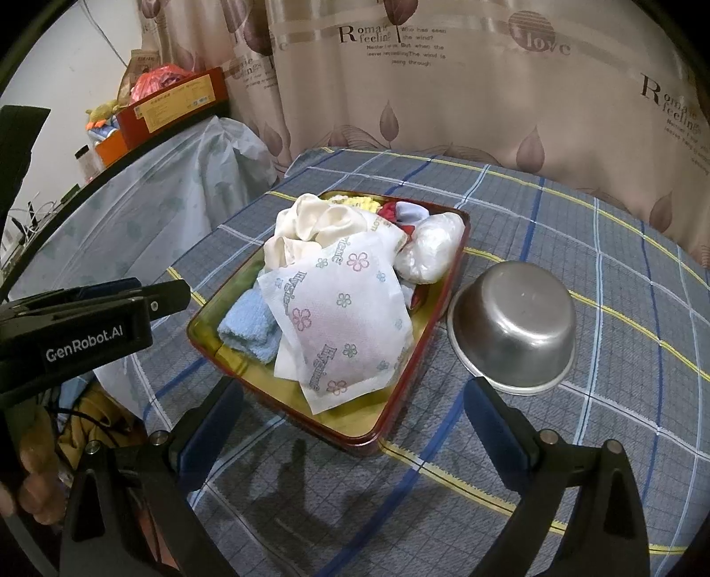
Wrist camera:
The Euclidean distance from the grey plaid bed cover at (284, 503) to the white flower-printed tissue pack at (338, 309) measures 13.3 cm.
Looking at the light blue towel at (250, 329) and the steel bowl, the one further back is the light blue towel.
